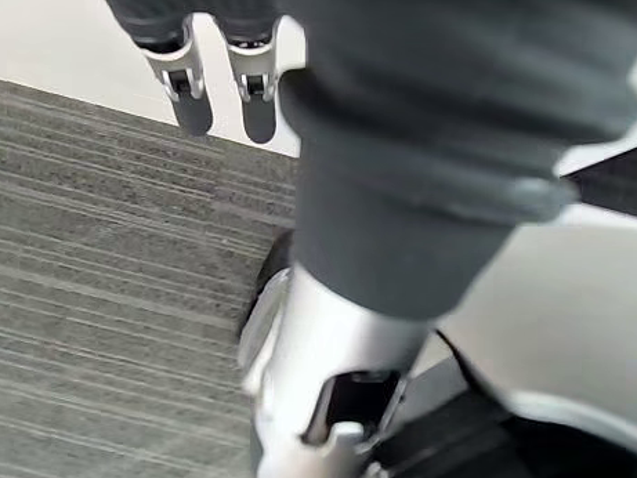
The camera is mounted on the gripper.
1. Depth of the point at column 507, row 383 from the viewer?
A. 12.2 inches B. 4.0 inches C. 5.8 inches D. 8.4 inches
B.
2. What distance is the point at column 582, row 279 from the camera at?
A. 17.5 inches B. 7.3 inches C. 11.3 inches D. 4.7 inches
D.
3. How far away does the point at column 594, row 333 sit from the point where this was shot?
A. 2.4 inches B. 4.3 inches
B.
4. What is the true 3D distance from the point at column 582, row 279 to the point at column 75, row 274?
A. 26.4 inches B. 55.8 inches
A.
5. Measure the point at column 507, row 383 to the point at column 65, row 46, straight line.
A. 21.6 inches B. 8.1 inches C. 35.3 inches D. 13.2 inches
A.
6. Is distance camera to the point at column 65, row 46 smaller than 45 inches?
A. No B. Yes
B.
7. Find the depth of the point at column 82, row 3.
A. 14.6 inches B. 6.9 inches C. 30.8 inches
A.
